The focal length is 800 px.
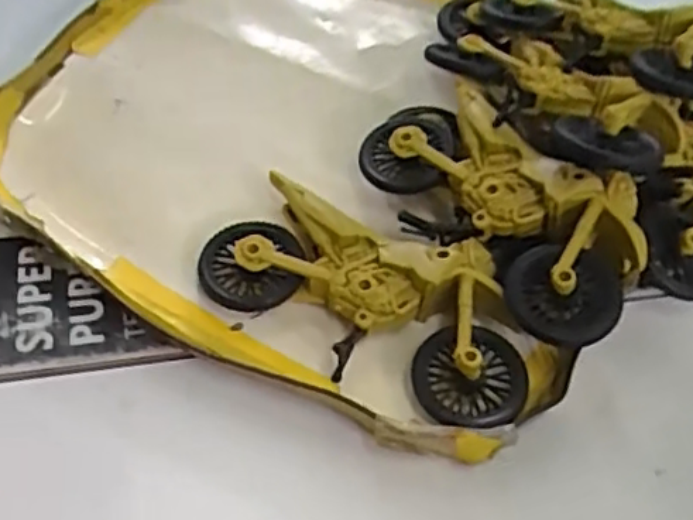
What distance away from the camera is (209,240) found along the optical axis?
300 mm

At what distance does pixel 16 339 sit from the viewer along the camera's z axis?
0.273m

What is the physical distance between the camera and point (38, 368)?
0.269 m

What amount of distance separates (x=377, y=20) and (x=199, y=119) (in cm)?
14.0

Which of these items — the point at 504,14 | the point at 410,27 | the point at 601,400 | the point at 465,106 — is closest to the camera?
the point at 601,400

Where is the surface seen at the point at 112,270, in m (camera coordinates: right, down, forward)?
(-0.086, 0.004, 0.292)

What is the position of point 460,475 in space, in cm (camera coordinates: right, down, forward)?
(3.7, 6.9, 26.0)

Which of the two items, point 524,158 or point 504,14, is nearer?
point 524,158

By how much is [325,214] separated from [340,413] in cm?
7.2

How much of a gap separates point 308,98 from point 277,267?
0.403 ft

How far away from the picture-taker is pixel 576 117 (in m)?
0.305

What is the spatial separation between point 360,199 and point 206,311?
0.284ft

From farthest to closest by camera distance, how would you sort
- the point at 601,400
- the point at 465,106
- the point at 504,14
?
the point at 504,14
the point at 465,106
the point at 601,400

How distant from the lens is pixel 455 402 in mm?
272

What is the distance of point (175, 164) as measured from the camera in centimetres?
34.4

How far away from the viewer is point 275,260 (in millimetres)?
286

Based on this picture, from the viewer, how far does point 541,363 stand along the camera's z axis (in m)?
0.294

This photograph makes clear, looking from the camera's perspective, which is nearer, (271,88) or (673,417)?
(673,417)

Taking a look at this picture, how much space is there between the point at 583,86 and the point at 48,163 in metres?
0.222

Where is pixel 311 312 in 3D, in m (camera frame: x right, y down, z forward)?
(-0.013, 0.019, 0.292)

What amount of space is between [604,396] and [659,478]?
31 millimetres

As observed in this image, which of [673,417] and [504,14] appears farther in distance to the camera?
[504,14]

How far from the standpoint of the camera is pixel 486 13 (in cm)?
37.7
